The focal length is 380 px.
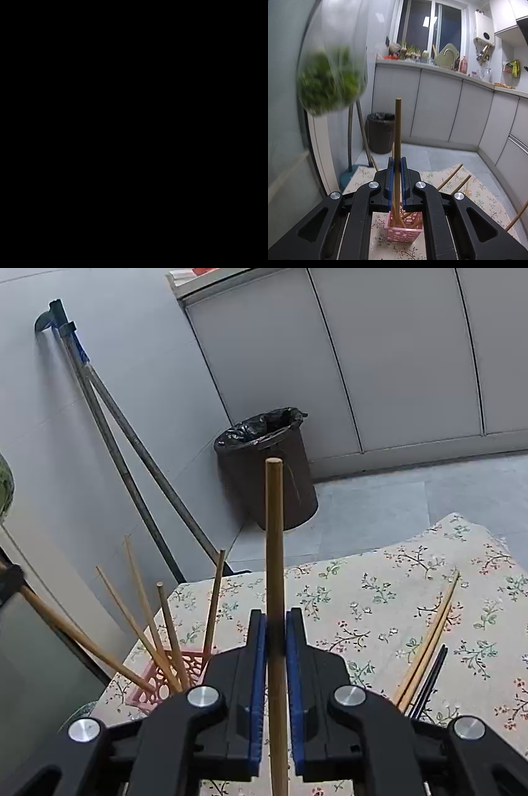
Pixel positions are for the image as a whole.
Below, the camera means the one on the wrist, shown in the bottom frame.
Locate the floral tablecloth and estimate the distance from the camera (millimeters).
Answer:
(500, 665), 307 millimeters

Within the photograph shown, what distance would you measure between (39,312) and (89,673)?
2.188 feet

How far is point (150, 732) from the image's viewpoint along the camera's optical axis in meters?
0.070

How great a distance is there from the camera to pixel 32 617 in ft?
1.451

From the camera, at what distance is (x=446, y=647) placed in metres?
0.356

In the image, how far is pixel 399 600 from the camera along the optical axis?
0.430 metres

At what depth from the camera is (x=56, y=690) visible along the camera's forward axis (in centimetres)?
46.0

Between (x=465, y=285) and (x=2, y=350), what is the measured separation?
1.094m

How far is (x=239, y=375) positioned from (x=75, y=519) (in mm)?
726

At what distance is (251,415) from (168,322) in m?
0.409

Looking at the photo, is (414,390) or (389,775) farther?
(414,390)

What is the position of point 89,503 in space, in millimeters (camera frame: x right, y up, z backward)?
(-337, 54, -681)

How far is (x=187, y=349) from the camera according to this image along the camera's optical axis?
1.037 meters

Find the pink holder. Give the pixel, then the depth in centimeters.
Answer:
[172,681], 35.8 centimeters

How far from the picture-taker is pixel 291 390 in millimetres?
1118

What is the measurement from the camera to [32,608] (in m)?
0.444

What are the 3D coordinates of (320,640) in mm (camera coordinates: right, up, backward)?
(65, -126, -430)

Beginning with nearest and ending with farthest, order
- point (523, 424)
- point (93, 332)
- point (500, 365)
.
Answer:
point (93, 332) < point (500, 365) < point (523, 424)

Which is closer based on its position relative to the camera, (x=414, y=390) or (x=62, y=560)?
(x=62, y=560)

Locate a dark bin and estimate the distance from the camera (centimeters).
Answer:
(243, 475), 106.5 centimeters
